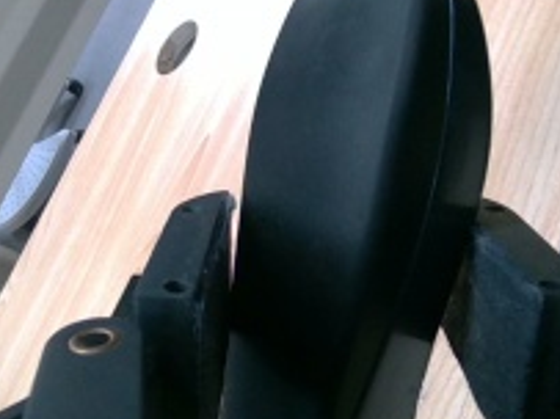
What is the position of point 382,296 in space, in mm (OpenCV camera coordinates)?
(13, 11, 76)

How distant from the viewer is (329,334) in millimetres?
78

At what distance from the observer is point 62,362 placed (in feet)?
0.21

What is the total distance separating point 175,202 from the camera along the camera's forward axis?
39.2cm

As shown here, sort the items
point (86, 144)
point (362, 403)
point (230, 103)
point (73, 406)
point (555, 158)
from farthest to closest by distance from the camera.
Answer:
point (86, 144) → point (230, 103) → point (555, 158) → point (362, 403) → point (73, 406)

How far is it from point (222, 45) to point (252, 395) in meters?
0.37

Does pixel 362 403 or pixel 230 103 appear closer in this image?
pixel 362 403

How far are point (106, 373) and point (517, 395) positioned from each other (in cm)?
5.0

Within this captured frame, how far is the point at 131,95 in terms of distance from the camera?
0.50m

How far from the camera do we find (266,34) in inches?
15.54

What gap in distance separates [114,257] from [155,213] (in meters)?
0.05

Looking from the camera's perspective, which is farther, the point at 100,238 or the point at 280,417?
the point at 100,238

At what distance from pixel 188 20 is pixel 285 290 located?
0.43 meters

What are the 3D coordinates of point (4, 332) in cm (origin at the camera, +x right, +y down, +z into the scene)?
(-22.7, 10.1, 48.8)

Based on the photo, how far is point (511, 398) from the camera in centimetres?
7.7

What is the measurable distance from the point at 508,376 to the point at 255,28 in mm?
365

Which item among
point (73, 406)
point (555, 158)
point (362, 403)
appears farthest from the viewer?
point (555, 158)

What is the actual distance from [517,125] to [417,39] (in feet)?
0.62

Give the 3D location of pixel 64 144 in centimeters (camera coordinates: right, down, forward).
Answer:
(-70.1, -21.2, 194.0)

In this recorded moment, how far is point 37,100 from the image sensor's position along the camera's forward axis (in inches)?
57.51

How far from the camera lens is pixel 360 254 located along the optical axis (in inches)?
2.98

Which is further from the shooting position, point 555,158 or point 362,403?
point 555,158

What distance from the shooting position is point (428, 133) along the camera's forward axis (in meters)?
0.07
